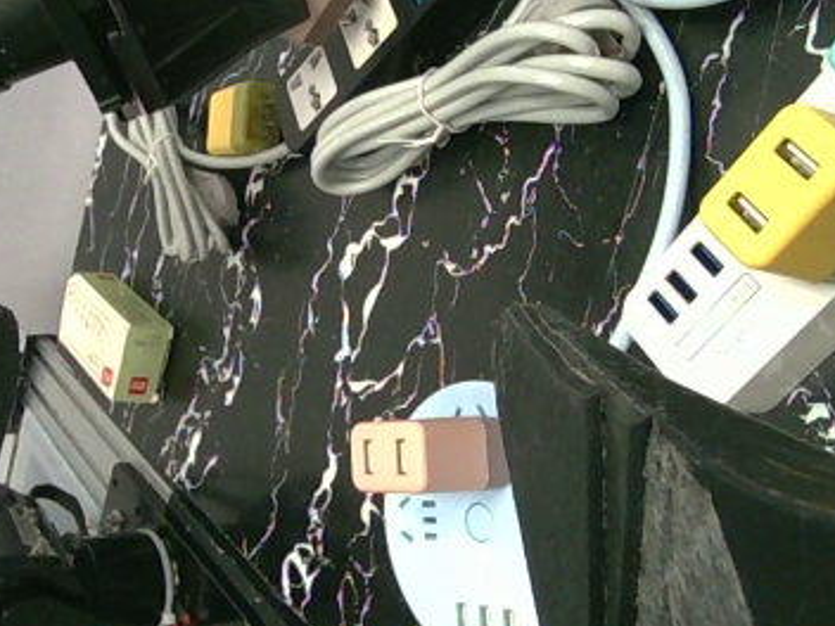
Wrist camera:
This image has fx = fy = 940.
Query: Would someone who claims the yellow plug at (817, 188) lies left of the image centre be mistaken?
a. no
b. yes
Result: b. yes
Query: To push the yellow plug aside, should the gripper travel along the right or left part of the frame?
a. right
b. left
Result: a. right
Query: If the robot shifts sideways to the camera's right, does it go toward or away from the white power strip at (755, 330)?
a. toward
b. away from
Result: a. toward
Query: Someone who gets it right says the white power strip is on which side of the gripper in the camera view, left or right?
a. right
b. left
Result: a. right
